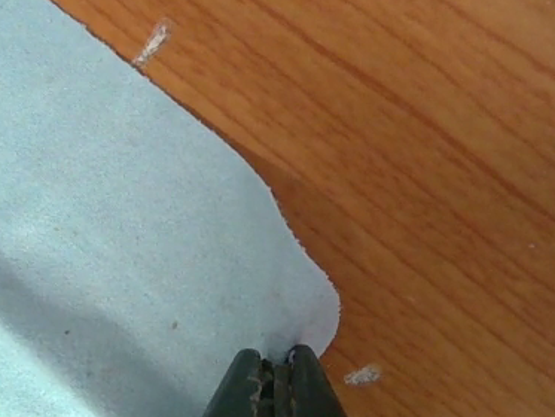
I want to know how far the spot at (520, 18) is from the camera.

From the lens, the spot at (520, 18) is about 0.092 m away.

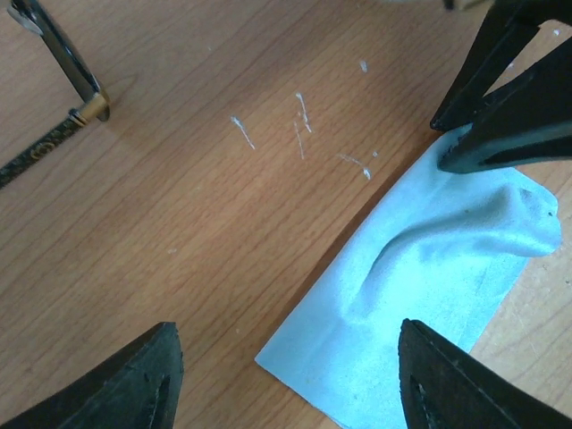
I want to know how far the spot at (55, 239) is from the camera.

From the lens, the spot at (55, 239) is about 0.151 m away.

